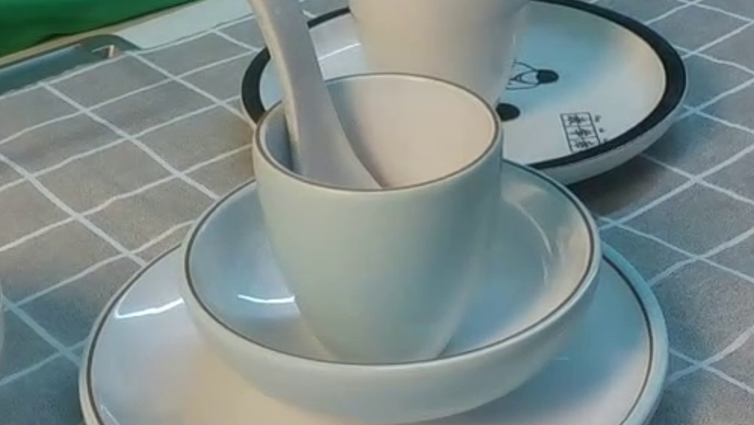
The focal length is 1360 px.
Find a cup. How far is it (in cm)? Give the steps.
Position in the image: (380, 245)
Endpoints: (265, 218), (494, 218)
Size in pixels = 494 − 265 = 229 px
Actual size ≈ 6.7 cm
Depth = focal length × actual size ÷ size in pixels = 1360 × 6.7 ÷ 229 = 39.8 cm
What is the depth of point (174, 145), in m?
0.586
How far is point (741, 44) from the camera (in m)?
0.659
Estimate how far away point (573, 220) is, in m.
0.426
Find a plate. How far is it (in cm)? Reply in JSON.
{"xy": [594, 91], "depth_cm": 60.4}
